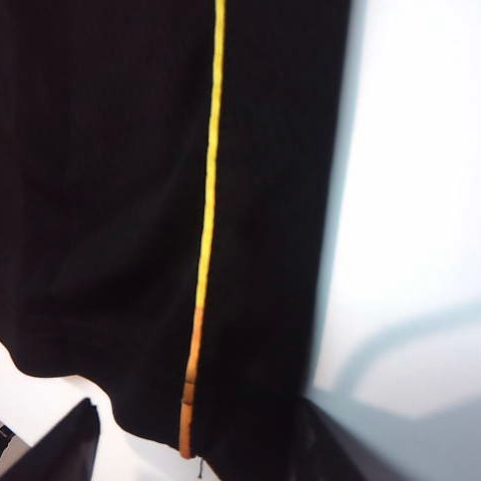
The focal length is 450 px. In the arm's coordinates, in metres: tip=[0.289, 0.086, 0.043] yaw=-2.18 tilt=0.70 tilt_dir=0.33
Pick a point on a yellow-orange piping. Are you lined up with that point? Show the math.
Yellow-orange piping: at (207, 230)
Where the gripper would land if lowered straight down: (247, 384)
Error right in the image: about -0.009 m
Error up in the image: about 0.038 m
Image right, in the arm's axes = (cos(yaw), sin(yaw)) = (cos(-2.18), sin(-2.18)) = (-0.572, -0.820)
Image up, in the arm's axes = (-sin(yaw), cos(yaw)) = (0.820, -0.572)
Move = error right * image right + error up * image up = -0.009 * (-0.572, -0.820) + 0.038 * (0.820, -0.572) = (0.036, -0.014) m
New position = tip + move = (0.289, 0.086) + (0.036, -0.014) = (0.325, 0.072) m
Length of the move = sqrt(0.036^2 + (-0.014)^2) = 0.039 m
Lined up (within 0.02 m)? 0.039 >= 0.02, so no
